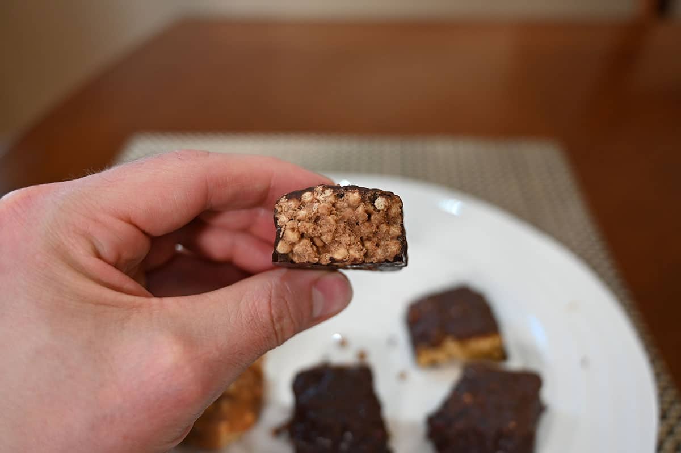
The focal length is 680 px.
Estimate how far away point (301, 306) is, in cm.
23.4
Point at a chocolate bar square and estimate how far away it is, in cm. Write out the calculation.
Location: (340, 229)
Opposite edges: (276, 226), (404, 230)
Size in pixels = sqrt((404 - 276)^2 + (230 - 226)^2) = 128 px
Actual size ≈ 4.0 cm
Depth = focal length * actual size / size in pixels = 680 * 4.0 / 128 = 21.2 cm
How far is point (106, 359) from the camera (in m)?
0.19
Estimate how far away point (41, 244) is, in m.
0.21
